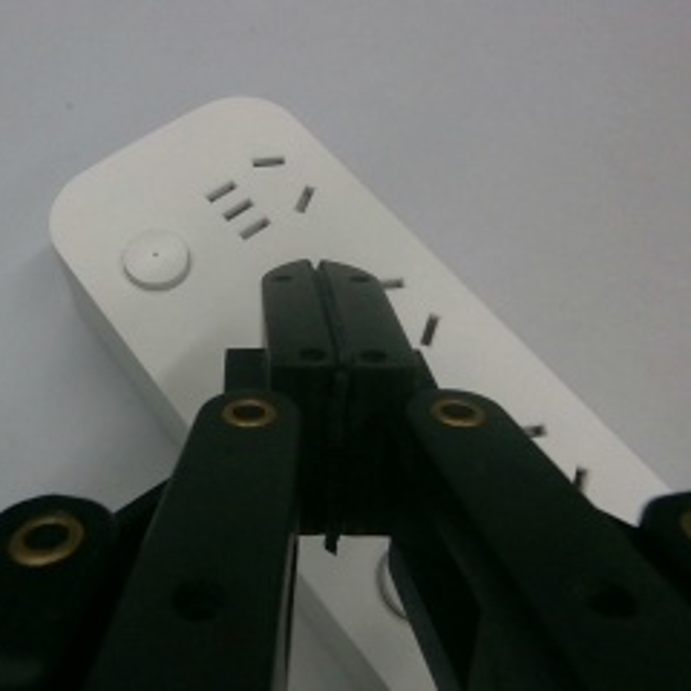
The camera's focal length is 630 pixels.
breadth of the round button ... 1.4 cm
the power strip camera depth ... 14.5 cm
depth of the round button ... 13.6 cm
